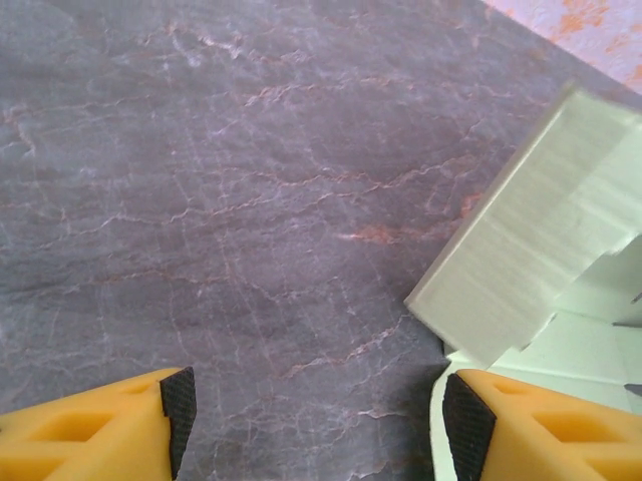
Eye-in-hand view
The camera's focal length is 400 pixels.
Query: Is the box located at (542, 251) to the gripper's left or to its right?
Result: right
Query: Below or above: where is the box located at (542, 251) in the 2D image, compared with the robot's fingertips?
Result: above
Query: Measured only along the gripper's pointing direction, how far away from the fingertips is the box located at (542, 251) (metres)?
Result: 0.05
